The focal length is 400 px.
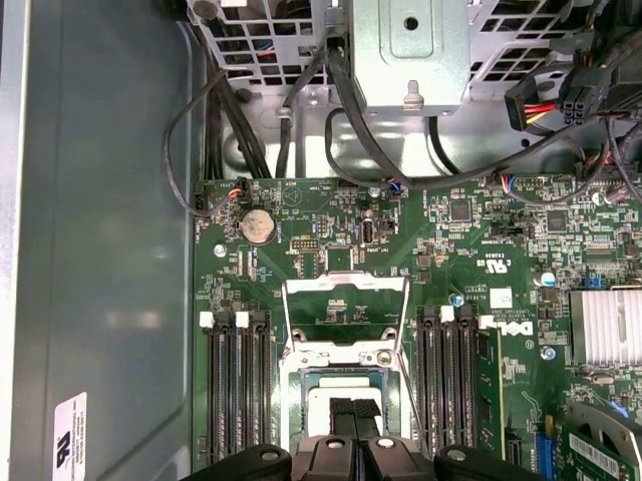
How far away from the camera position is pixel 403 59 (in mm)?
165

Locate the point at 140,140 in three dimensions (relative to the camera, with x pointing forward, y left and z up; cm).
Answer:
(18.2, 8.3, 4.9)

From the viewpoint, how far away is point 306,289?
0.778 feet

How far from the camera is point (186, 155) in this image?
0.784ft

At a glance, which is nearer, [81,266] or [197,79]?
[81,266]

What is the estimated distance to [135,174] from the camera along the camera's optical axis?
178mm

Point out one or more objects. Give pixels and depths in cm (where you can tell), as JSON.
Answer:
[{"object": "green motherboard", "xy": [302, 214], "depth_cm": 24.3}, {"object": "grey metal drive cage", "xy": [411, 51], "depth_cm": 16.5}, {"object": "square window", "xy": [346, 287]}]

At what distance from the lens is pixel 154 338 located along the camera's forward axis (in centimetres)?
19.5

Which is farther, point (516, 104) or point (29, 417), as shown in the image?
point (516, 104)

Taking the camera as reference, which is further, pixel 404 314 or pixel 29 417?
pixel 404 314

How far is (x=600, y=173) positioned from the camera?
0.770 feet

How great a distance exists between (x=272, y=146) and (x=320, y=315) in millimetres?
116

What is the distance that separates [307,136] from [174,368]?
0.535 feet

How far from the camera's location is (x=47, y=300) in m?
0.119

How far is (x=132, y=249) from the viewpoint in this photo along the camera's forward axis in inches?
6.84

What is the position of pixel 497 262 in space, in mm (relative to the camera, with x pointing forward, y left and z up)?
(238, -106, -10)

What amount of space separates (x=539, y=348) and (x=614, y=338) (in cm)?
3.9

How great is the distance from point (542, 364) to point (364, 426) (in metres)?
0.158
